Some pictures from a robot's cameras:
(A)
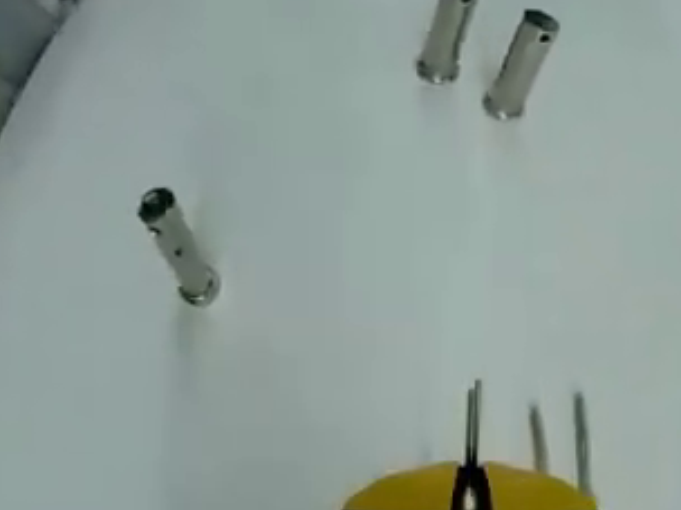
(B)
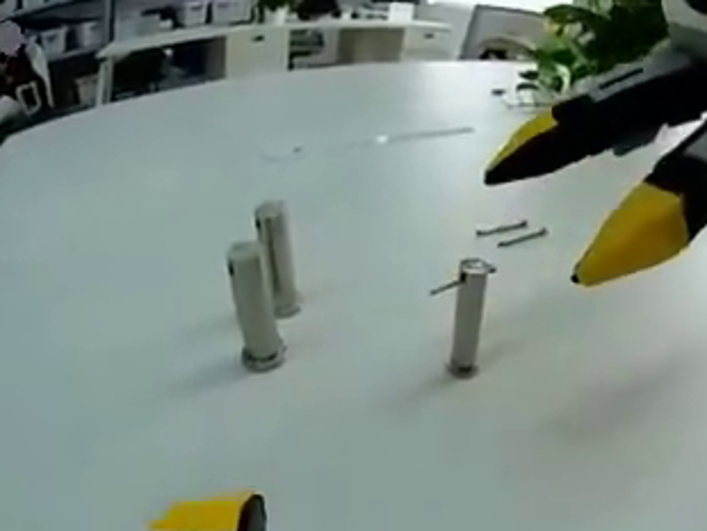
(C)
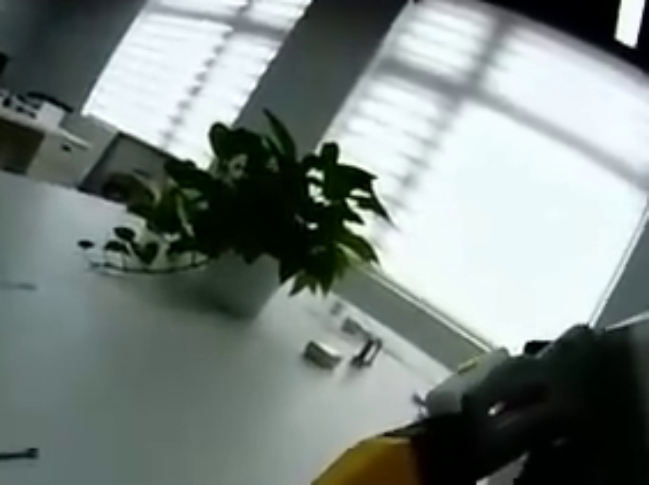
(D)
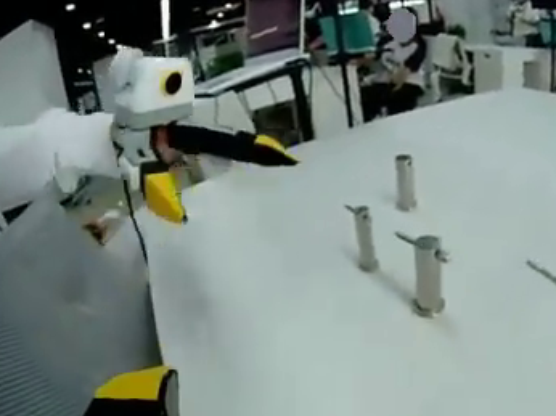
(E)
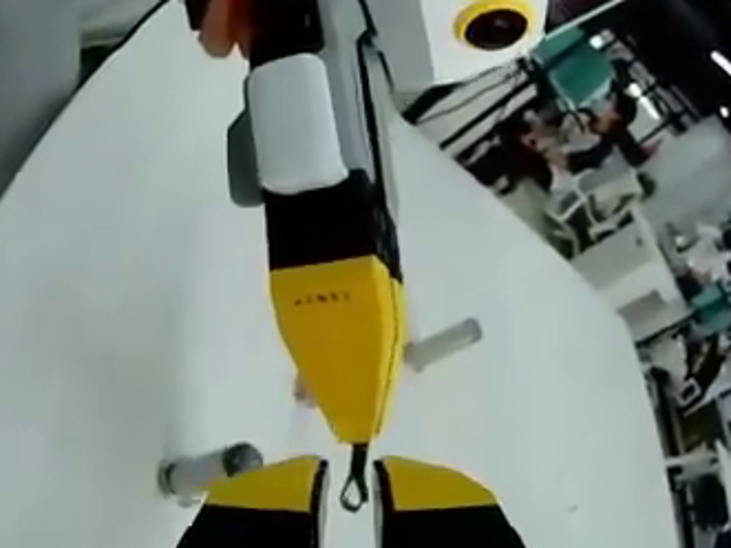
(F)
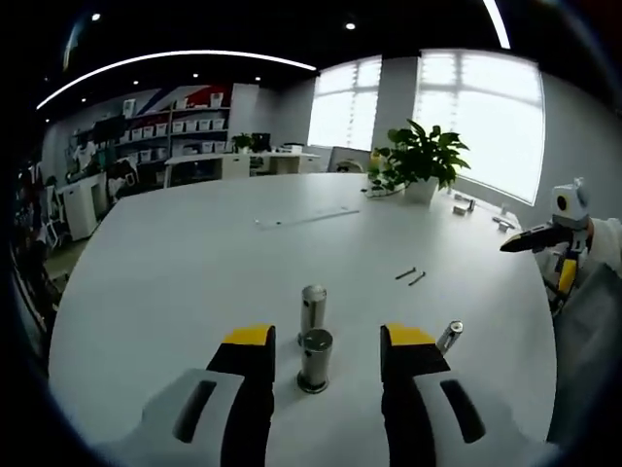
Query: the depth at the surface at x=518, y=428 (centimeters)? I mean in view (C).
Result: Around 13.5 centimeters
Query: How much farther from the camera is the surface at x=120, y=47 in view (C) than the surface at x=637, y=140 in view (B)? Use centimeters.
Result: 367.0 centimeters
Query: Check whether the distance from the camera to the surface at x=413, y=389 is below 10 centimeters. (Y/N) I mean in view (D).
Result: N
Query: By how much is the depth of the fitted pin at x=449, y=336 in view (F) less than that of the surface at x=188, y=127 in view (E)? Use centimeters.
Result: 20.0 centimeters
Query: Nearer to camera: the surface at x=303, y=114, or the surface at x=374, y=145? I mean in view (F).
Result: The surface at x=374, y=145
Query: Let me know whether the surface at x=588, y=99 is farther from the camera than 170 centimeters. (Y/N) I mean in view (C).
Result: Y
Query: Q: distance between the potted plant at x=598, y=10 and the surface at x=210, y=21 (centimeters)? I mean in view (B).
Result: Around 460.7 centimeters
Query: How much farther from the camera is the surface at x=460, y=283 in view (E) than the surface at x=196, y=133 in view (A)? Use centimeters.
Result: 26.6 centimeters
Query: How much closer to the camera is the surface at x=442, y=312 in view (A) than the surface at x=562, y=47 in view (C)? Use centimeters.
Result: 222.8 centimeters
